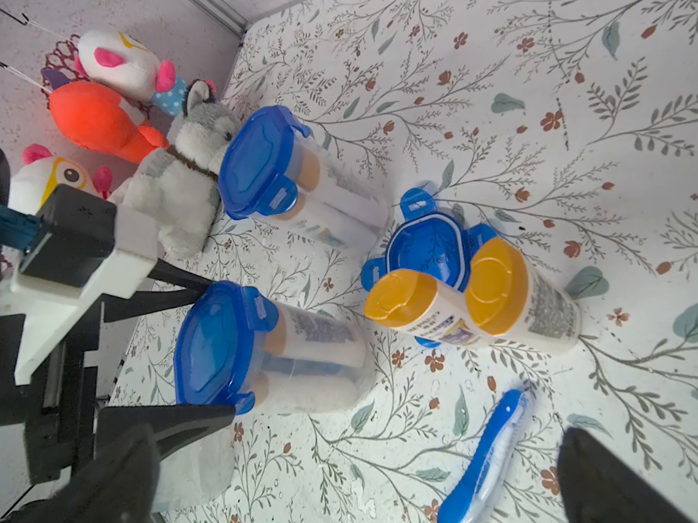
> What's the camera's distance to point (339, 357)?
About 34.9 cm
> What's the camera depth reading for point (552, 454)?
About 27.0 cm
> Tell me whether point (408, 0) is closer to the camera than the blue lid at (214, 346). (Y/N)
N
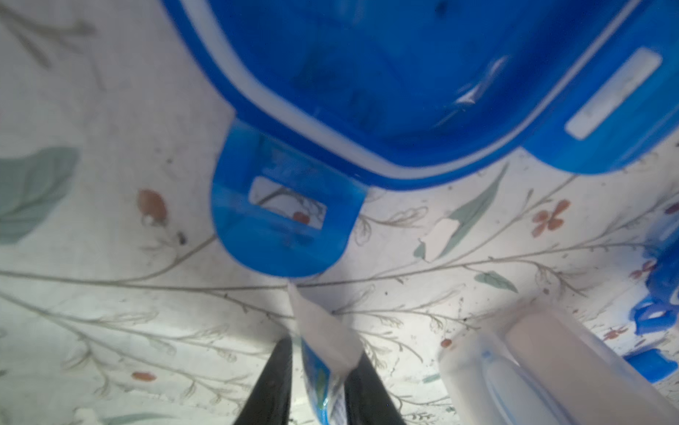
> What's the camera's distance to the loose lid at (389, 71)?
About 5.0 cm
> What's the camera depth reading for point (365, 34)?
About 4.6 cm
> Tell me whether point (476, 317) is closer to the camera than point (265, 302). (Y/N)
N
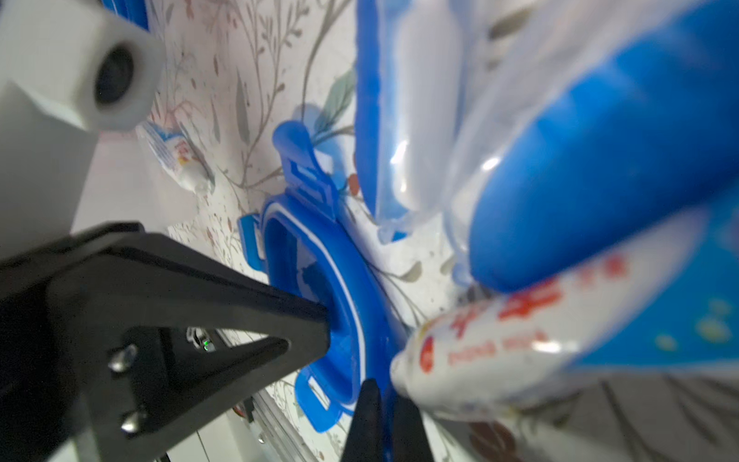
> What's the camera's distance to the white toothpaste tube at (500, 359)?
About 4.1 cm
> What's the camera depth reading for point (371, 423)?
About 7.6 cm
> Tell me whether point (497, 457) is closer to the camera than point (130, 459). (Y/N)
Y
